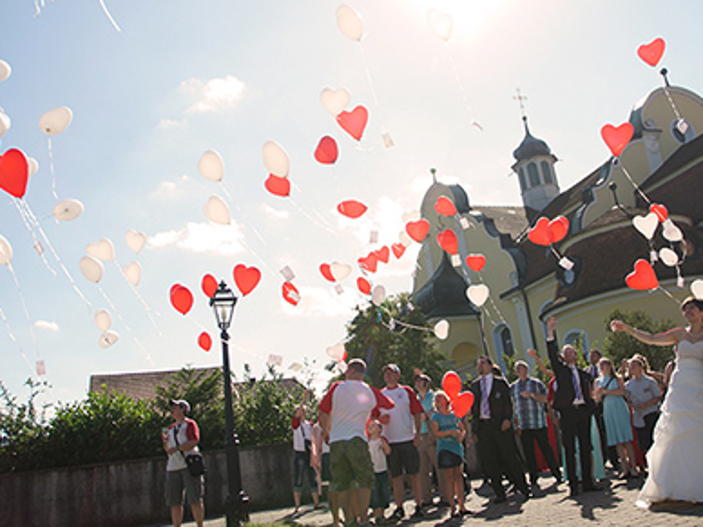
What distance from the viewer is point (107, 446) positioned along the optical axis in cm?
1507

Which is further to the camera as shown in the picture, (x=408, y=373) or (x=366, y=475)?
(x=408, y=373)

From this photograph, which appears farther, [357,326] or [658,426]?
[357,326]

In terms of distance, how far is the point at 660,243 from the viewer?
2579cm

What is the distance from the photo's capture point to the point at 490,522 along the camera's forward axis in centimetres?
794

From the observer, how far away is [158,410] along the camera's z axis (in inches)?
640

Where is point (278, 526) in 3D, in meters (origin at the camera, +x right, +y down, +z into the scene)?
(-1.10, 4.04, 10.20)

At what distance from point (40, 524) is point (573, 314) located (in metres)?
19.6

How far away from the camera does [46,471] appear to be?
13.8 m

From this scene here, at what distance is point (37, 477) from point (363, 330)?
643 inches

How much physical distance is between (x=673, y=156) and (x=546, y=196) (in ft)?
45.4

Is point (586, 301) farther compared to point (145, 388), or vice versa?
point (145, 388)

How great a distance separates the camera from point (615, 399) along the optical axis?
10473mm

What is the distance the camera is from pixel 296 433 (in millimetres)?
14163

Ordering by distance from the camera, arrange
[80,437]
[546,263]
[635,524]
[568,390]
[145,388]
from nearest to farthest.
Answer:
[635,524]
[568,390]
[80,437]
[546,263]
[145,388]

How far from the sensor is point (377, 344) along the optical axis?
27.9m

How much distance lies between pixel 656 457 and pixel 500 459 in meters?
3.31

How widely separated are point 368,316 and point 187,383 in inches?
485

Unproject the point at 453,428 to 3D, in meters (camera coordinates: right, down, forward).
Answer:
(1.54, 2.44, 9.58)

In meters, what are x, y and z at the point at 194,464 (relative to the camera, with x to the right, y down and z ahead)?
(-2.35, 3.04, 10.10)

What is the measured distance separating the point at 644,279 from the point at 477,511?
486 cm

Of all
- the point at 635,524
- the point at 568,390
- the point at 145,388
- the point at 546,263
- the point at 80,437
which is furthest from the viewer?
the point at 145,388

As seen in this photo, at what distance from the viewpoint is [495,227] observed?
39.0 meters
